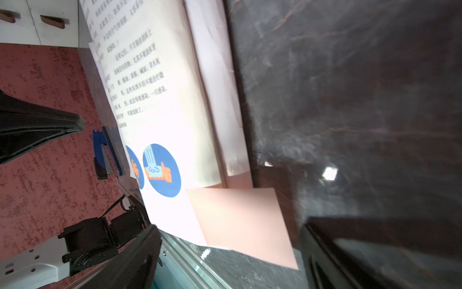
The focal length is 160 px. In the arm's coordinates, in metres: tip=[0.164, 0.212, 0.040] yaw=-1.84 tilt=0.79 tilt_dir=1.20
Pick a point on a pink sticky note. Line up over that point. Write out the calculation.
Pink sticky note: pixel (230, 225)
Where the gripper would land: (261, 204)
Error right in the image ~ -0.020 m
Error up in the image ~ -0.023 m
Image right, in the arm's axes = (cos(yaw), sin(yaw)) = (cos(-1.84), sin(-1.84)) = (-0.266, -0.964)
Image up, in the arm's axes = (-sin(yaw), cos(yaw)) = (0.964, -0.266)
Move = error right * image right + error up * image up = -0.020 * (-0.266, -0.964) + (-0.023) * (0.964, -0.266) = (-0.017, 0.025) m
Goal = tip + move = (0.164, 0.212) + (-0.017, 0.025) = (0.147, 0.237) m
Length of the move = sqrt((-0.017)**2 + 0.025**2) = 0.030 m
Lined up to begin with (within 0.02 m)? 0.030 >= 0.02, so no
